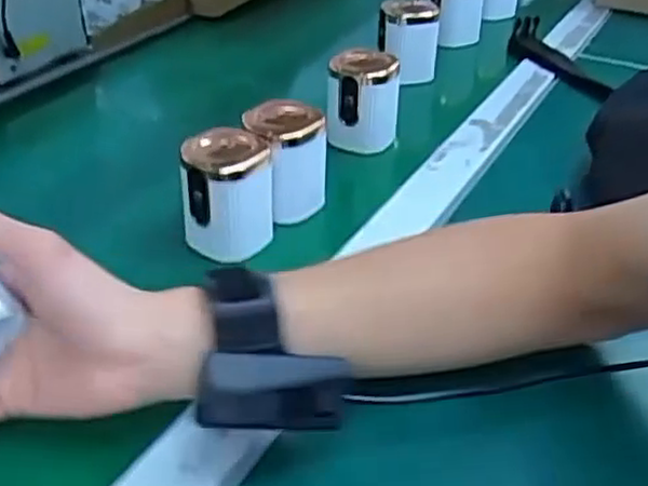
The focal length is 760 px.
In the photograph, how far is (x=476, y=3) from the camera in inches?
33.06

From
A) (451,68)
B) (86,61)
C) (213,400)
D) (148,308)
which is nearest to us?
(213,400)

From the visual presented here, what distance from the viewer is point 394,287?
391 mm

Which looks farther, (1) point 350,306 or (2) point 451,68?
(2) point 451,68

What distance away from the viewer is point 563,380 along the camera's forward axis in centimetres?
41.2

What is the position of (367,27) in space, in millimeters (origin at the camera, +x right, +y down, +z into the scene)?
(75, -374, 1294)

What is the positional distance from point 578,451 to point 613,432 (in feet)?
0.071

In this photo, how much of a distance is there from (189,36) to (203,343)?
1.972ft

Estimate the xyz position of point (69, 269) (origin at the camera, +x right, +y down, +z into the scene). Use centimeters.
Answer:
(-12.0, 1.2, 35.2)

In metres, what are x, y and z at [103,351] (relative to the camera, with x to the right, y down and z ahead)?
(-0.103, 0.050, 0.352)

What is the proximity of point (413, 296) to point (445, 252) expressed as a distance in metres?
0.032

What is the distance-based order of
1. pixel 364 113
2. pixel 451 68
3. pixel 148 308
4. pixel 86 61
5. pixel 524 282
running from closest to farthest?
pixel 148 308
pixel 524 282
pixel 364 113
pixel 86 61
pixel 451 68

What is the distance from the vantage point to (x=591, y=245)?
15.44 inches

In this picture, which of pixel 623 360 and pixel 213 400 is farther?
pixel 623 360

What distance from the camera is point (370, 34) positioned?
130.3cm

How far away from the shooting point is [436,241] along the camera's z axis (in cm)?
40.9

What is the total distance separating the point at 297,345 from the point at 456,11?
573 mm

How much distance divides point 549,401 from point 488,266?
8.1 centimetres

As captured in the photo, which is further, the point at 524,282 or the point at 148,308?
the point at 524,282

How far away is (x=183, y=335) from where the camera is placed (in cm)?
35.7

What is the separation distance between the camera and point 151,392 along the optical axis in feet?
1.201

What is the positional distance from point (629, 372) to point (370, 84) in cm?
29.9

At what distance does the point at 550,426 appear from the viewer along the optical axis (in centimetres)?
41.3
